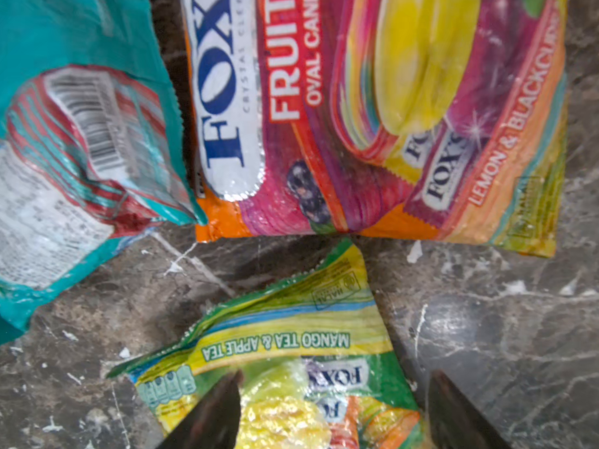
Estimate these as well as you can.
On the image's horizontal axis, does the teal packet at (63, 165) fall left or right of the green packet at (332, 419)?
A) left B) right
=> A) left
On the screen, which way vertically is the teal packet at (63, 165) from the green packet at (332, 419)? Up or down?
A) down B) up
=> B) up
